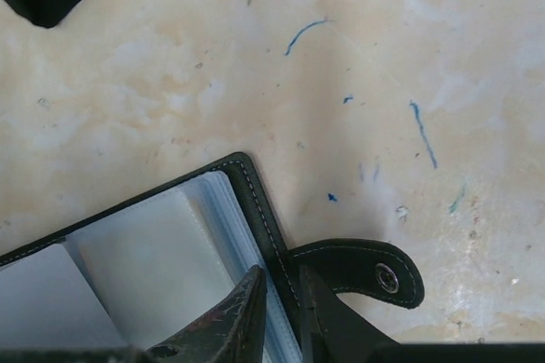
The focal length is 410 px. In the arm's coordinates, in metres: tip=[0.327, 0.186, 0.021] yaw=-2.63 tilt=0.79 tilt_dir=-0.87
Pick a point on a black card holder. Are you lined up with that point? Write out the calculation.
Black card holder: at (362, 266)
Going straight down, the gripper lands at: (286, 270)
Error right in the image ≈ 0.028 m
Error up in the image ≈ 0.003 m
Image right, in the arm's axes = (cos(yaw), sin(yaw)) = (cos(-2.63), sin(-2.63)) = (-0.872, -0.490)
Image up, in the arm's axes = (-sin(yaw), cos(yaw)) = (0.490, -0.872)
Move = error right × image right + error up × image up = 0.028 × (-0.872, -0.490) + 0.003 × (0.490, -0.872) = (-0.023, -0.016) m
New position = tip + move = (0.327, 0.186) + (-0.023, -0.016) = (0.304, 0.170) m
Distance to move = √((-0.023)² + (-0.016)²) = 0.028 m
Lined up (within 0.02 m)? 0.028 ≥ 0.02, so no
